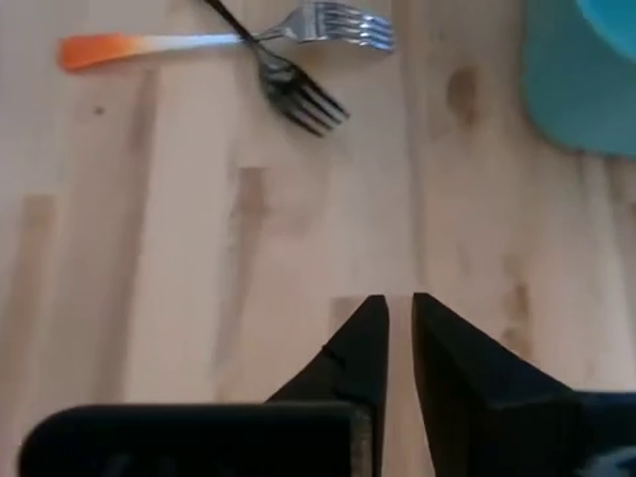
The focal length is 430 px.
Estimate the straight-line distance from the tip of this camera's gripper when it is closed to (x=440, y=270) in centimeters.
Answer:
8.7

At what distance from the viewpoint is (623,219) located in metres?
0.185

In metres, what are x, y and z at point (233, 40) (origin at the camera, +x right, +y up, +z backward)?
(-0.043, 0.102, -0.225)

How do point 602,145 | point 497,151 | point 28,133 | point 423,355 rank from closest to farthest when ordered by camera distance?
point 423,355
point 602,145
point 497,151
point 28,133

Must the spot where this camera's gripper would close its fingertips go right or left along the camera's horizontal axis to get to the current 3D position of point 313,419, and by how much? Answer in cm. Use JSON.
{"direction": "left", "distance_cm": 2.1}

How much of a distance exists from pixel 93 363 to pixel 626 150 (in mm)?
246

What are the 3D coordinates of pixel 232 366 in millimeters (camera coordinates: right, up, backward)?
(-36, -55, -186)

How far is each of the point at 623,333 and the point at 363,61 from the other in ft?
0.579

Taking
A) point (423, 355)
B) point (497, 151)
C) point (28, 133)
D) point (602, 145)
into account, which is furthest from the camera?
point (28, 133)

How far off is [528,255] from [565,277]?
19 mm

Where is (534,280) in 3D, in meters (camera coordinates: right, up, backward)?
(0.096, -0.019, -0.182)

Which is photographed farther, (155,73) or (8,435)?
(155,73)

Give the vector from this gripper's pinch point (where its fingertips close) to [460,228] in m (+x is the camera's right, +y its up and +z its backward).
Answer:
(0.045, 0.023, -0.084)

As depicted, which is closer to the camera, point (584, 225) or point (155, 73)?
point (584, 225)

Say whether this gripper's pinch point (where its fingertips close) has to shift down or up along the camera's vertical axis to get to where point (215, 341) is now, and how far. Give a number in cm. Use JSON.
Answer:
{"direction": "down", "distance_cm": 2.6}

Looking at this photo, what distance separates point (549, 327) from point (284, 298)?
116 millimetres

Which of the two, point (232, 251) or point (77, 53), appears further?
point (77, 53)

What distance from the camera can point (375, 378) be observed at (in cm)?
6.4

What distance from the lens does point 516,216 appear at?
0.190m

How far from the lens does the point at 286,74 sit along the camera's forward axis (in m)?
0.212

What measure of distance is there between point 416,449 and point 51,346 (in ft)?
0.533

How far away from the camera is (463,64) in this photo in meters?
0.213

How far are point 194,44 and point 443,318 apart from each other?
0.204m

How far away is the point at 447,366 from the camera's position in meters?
0.070

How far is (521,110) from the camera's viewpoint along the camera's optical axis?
202mm

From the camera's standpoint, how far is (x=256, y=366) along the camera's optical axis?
0.186 m

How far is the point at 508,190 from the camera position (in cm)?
19.4
